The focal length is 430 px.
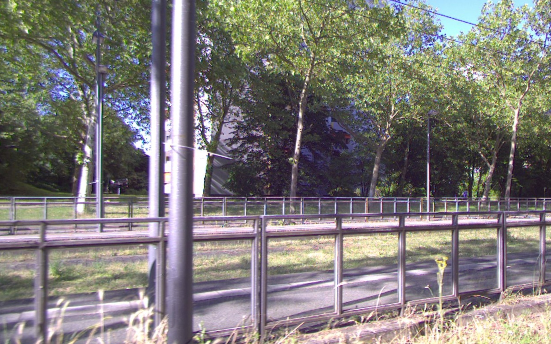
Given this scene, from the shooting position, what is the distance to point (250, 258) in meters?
8.81

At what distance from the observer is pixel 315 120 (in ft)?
138

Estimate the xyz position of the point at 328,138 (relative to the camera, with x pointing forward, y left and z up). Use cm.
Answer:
(4510, -562, 340)

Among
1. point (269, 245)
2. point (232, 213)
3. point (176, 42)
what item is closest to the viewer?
point (176, 42)

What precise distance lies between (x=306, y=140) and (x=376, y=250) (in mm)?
32247

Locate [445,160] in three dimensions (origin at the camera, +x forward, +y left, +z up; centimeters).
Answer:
(4261, -1744, 114)

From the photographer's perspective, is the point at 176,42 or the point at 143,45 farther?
the point at 143,45

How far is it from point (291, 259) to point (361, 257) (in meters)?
1.47

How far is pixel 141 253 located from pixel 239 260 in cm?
259

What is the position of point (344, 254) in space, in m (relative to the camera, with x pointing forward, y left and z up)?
(9.31, -1.53, -1.74)

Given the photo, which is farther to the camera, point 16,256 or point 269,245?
point 269,245

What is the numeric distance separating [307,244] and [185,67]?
830 cm

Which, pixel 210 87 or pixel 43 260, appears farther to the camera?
pixel 210 87

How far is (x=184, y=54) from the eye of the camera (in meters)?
2.45

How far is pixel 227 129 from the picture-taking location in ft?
161

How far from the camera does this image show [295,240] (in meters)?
11.8

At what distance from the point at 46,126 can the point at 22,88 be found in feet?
17.7

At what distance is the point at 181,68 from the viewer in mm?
2361

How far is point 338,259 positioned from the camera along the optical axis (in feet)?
28.2

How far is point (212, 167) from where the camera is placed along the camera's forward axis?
48.0 metres

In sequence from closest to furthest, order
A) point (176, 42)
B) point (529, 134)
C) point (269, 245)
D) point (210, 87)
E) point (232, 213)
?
point (176, 42) < point (232, 213) < point (269, 245) < point (210, 87) < point (529, 134)

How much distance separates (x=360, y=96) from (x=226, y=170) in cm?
2252

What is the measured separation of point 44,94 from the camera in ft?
90.4
